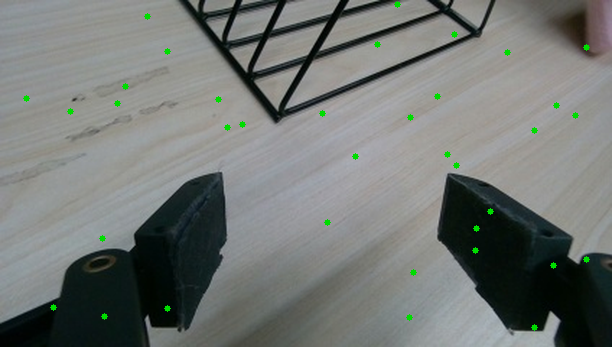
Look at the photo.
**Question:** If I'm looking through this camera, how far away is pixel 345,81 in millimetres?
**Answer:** 197 millimetres

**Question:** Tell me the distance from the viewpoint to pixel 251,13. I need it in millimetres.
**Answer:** 218 millimetres

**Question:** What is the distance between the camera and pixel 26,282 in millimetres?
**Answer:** 114 millimetres

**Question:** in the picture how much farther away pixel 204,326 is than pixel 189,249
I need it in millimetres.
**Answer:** 45 millimetres

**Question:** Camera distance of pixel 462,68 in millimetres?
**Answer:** 224 millimetres

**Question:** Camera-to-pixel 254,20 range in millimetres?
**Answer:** 214 millimetres

